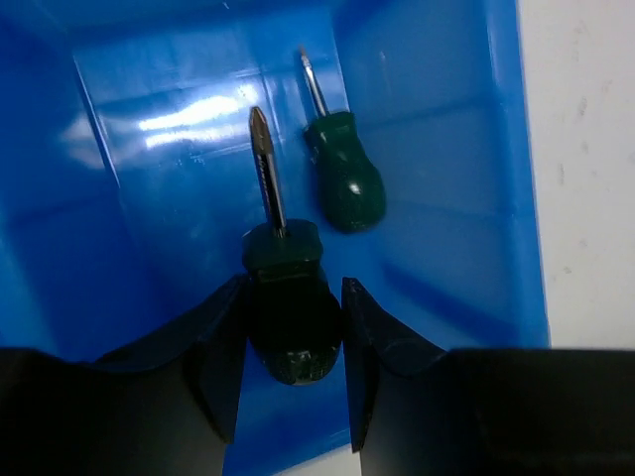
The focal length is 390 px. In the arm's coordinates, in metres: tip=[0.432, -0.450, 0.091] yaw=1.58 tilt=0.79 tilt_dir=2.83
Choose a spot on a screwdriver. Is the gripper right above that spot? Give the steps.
Screwdriver: at (296, 312)
Where the gripper would land: (296, 285)
Error right in the image: about -0.007 m
Error up in the image: about -0.001 m
Image right, in the arm's axes = (cos(yaw), sin(yaw)) = (cos(1.58), sin(1.58)) = (-0.009, 1.000)
Image up, in the arm's axes = (-sin(yaw), cos(yaw)) = (-1.000, -0.009)
Move = error right * image right + error up * image up = -0.007 * (-0.009, 1.000) + (-0.001) * (-1.000, -0.009) = (0.001, -0.007) m
Target = tip + move = (0.432, -0.450) + (0.001, -0.007) = (0.433, -0.457) m
Distance to move = sqrt(0.001^2 + (-0.007)^2) = 0.007 m
Lined up (within 0.02 m)? 0.007 < 0.02, so yes
